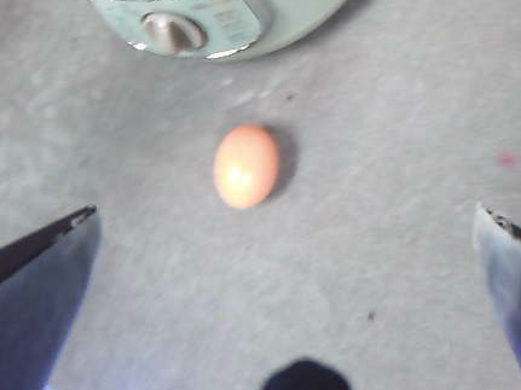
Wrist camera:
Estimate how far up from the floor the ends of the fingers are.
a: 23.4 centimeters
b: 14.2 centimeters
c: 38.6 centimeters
a
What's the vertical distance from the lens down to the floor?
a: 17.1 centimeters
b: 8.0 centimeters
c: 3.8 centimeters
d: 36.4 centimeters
d
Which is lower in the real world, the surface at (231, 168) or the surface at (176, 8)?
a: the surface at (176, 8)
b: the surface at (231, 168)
b
